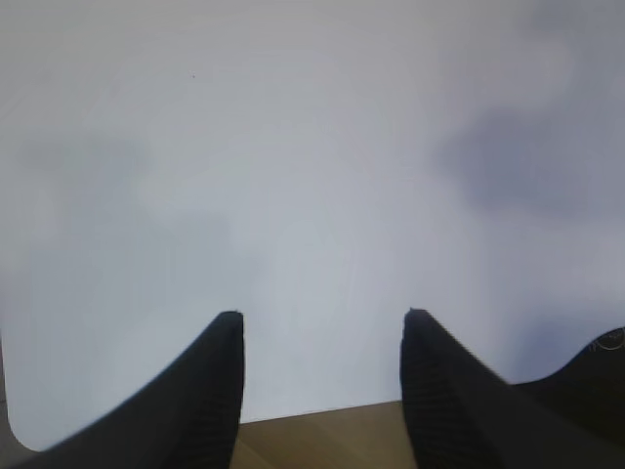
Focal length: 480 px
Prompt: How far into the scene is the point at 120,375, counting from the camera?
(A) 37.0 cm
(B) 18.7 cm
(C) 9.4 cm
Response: A

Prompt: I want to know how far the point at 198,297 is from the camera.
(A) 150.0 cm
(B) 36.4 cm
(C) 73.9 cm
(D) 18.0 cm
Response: B

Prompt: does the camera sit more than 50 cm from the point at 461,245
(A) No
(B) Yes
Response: A

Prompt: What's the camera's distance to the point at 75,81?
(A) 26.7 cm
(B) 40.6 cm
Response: B

